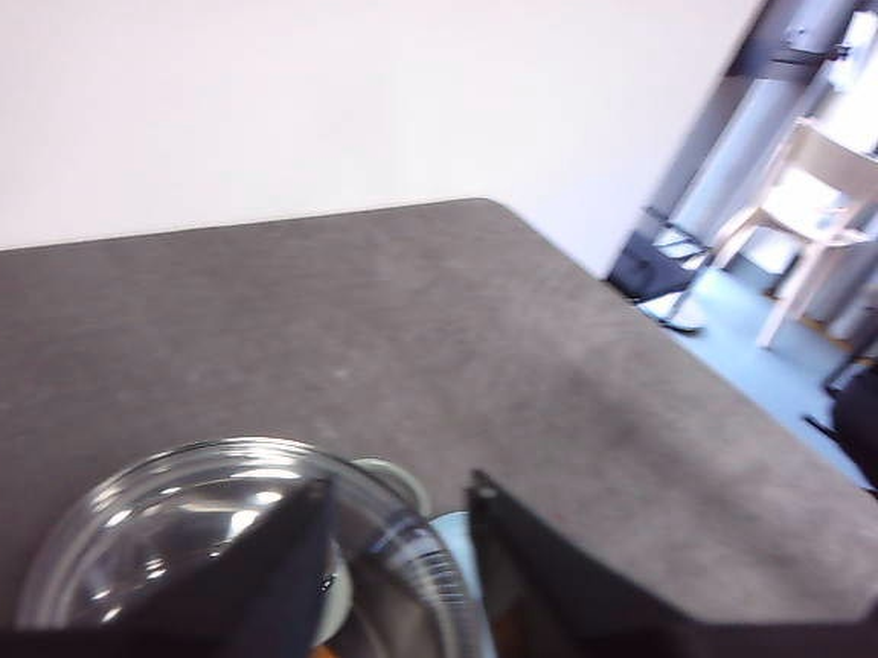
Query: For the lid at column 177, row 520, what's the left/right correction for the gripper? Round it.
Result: left: 13 cm
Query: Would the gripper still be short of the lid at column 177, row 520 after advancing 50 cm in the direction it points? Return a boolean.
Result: false
